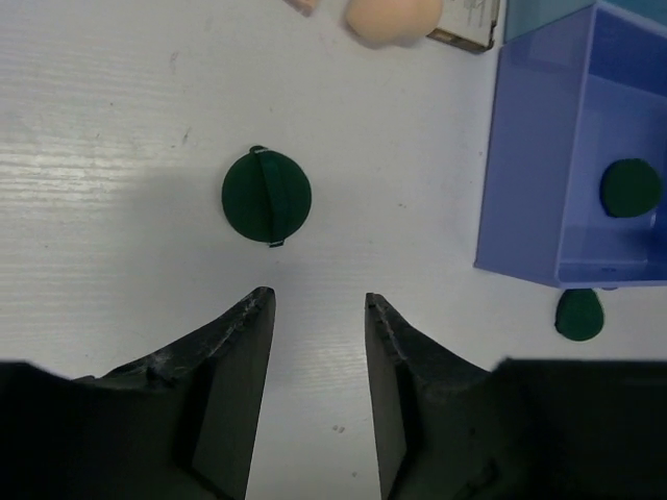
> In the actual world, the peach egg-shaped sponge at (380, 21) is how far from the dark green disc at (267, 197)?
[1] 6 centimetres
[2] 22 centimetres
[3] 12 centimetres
3
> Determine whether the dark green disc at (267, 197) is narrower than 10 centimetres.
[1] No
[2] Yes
2
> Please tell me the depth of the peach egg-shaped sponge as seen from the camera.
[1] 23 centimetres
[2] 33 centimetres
1
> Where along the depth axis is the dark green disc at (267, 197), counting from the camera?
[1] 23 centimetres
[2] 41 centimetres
1
